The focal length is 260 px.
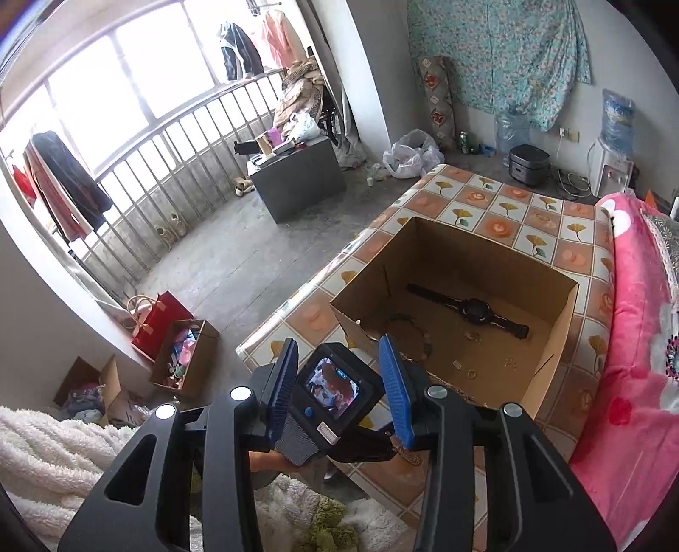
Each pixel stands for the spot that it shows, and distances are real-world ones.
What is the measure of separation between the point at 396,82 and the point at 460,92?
1.654 ft

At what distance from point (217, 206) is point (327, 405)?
2.60 m

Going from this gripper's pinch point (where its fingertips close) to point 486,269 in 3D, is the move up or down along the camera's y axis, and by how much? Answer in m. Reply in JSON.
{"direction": "up", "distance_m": 0.056}

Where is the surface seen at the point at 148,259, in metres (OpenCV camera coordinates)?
(-1.862, -0.218, 2.115)

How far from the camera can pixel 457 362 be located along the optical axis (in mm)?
360

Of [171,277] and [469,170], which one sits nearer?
[469,170]

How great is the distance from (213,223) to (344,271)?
2.01 meters

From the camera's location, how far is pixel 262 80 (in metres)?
2.00

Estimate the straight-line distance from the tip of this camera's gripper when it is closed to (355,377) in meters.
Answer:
0.13

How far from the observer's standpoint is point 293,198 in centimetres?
165.0

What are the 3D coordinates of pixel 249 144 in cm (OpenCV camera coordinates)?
(-65.6, -104.4, 172.0)

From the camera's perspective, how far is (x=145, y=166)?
1.75m

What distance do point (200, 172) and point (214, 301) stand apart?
1478 mm

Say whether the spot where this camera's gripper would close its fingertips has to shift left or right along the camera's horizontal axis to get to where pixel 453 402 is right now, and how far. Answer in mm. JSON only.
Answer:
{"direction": "right", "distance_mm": 36}

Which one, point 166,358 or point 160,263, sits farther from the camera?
point 160,263

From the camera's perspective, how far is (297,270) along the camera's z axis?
137.5 centimetres

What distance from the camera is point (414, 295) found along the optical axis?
464mm

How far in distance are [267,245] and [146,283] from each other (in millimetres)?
1358

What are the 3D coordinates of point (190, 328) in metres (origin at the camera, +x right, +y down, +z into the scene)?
(-0.771, 0.251, 1.223)

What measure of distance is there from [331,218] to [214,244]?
3.221ft

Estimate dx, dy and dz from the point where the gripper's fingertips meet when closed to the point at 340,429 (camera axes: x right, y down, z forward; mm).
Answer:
(3, 100, 86)

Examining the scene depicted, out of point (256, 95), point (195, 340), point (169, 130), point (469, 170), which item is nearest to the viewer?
point (195, 340)

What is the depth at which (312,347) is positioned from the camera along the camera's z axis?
45.8 cm

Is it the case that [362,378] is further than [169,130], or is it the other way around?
[169,130]

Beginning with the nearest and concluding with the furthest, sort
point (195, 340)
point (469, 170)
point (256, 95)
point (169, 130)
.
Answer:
point (195, 340) → point (469, 170) → point (169, 130) → point (256, 95)

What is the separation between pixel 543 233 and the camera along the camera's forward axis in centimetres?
45.5

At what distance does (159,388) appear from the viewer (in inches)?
42.64
